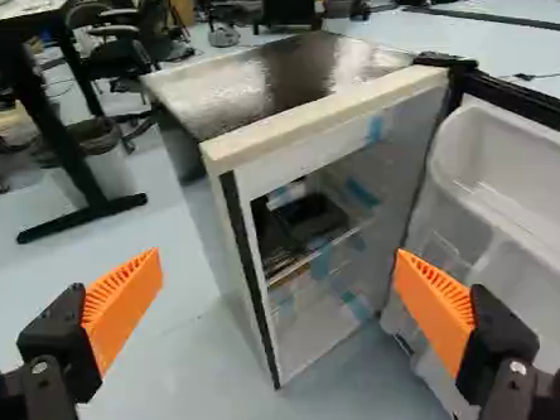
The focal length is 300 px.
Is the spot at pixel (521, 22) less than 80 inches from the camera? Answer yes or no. No
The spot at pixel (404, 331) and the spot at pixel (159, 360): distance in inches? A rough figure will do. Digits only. 29
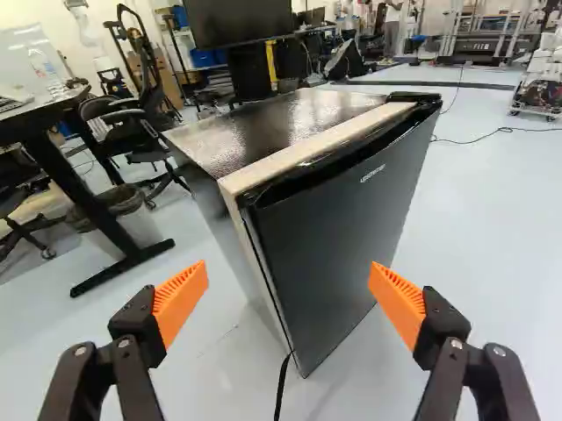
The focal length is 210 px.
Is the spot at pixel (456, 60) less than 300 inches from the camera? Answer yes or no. Yes
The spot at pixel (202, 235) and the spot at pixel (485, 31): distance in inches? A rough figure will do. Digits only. 258
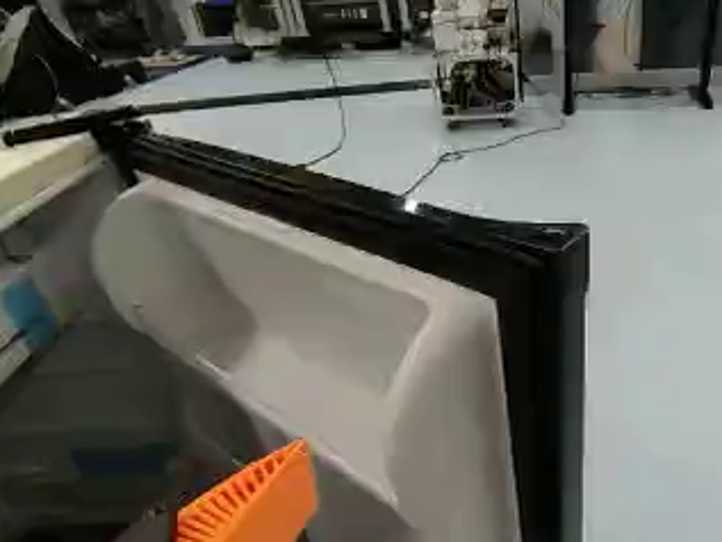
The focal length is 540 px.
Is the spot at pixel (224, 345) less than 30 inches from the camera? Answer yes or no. Yes
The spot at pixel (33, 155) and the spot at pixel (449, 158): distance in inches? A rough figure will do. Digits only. 102
